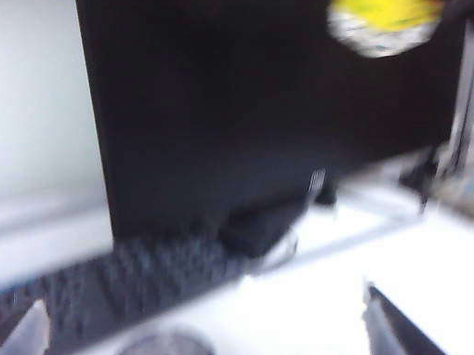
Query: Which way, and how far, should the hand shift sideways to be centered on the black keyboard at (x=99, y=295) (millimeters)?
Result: Left 150 mm.
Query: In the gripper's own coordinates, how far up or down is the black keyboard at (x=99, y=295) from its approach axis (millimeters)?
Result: Down 297 mm.
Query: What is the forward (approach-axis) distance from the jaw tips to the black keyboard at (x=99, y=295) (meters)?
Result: 0.255 m.
